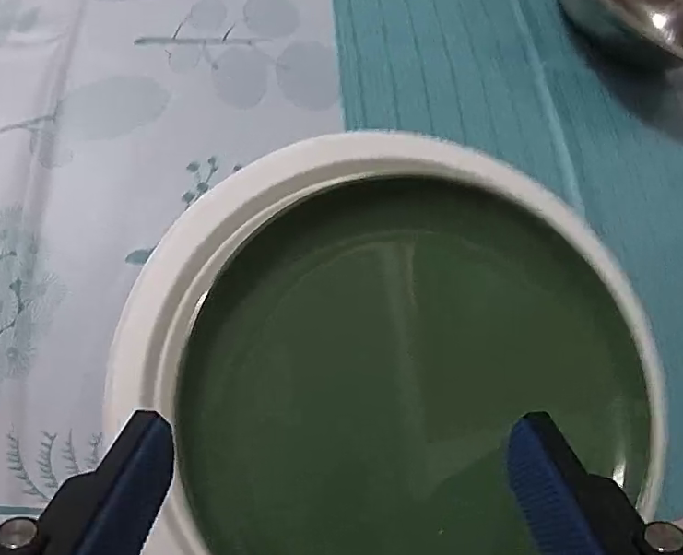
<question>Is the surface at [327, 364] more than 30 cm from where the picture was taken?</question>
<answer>nope</answer>
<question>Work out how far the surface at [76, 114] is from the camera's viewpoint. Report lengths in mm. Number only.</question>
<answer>232</answer>
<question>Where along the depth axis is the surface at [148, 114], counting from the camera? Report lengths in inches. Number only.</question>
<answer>9.4</answer>
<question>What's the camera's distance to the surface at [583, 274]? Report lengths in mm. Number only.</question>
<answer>213</answer>
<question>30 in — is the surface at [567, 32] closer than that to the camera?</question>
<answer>yep</answer>
